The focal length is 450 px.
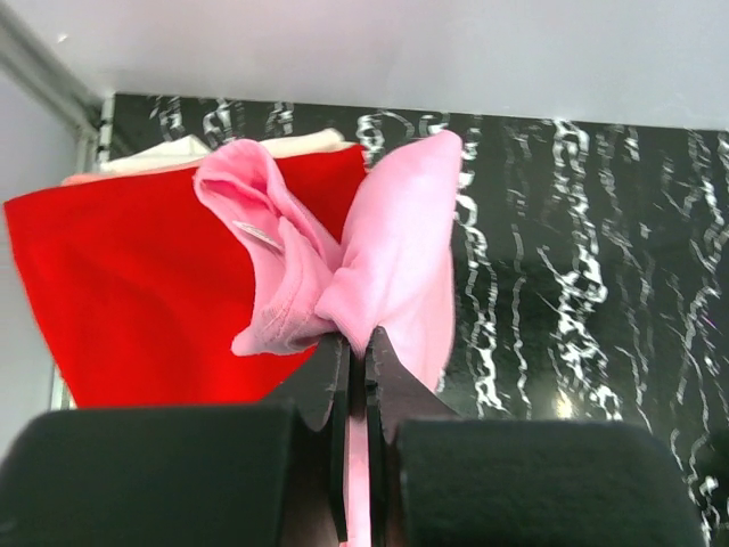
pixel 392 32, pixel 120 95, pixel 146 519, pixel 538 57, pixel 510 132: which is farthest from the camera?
pixel 510 132

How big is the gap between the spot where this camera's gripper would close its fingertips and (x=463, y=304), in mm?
341

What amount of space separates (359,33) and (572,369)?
0.396m

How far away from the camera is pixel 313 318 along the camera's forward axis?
13.2 centimetres

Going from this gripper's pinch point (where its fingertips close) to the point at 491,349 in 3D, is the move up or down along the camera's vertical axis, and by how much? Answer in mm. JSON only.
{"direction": "down", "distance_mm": 57}

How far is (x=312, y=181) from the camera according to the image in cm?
34.7

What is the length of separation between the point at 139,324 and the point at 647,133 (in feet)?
1.914

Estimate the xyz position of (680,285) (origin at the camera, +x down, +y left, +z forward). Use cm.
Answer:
(0.9, -36.3, 50.7)

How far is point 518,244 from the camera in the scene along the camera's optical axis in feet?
1.611

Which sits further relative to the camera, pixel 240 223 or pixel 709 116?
pixel 709 116

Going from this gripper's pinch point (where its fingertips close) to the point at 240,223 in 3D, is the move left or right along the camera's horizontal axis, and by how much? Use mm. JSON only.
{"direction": "left", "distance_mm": 39}

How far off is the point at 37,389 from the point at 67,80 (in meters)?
0.290

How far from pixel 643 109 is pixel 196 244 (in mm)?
500

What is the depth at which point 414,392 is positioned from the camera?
87 mm

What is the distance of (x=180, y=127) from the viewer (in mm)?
463

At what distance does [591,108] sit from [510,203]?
142 mm

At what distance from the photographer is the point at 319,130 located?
482mm

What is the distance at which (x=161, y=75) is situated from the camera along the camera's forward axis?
430 millimetres

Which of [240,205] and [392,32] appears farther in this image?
[392,32]

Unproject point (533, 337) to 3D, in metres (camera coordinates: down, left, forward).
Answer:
(0.065, -0.181, 0.478)

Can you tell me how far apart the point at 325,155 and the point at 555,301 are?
30.2 centimetres

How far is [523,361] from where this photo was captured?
0.472m

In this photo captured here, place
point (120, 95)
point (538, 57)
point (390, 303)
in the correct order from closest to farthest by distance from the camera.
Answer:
point (390, 303)
point (538, 57)
point (120, 95)

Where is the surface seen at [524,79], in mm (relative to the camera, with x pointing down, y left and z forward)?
(-198, -158, 439)

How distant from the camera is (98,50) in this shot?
0.392 meters

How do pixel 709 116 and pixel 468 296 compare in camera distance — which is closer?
pixel 468 296

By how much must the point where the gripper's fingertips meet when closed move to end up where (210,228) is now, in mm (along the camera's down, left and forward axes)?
(-55, 112, 173)
